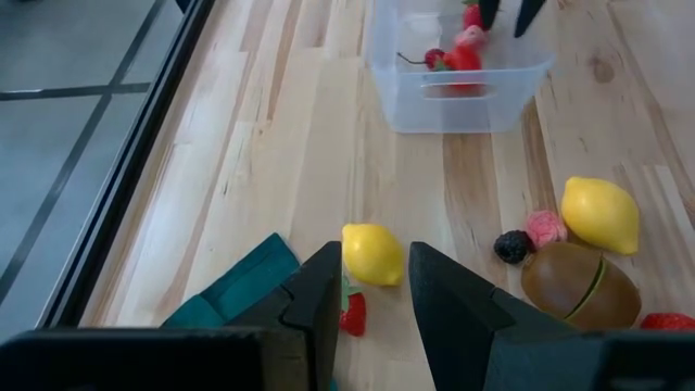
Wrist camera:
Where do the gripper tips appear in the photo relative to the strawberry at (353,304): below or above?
Above
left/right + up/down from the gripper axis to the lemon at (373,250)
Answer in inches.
0.2 in to the right; 2.7 in down
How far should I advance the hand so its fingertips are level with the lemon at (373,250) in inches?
Approx. 5.4 in
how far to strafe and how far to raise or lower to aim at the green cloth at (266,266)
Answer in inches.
3.2 in to the left; 4.0 in down
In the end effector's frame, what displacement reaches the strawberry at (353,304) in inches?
0.3 in to the left; 4.3 in down; 4.8 in forward
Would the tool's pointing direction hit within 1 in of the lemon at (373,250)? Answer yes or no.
No
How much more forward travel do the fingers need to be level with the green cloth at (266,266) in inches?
Approx. 6.6 in
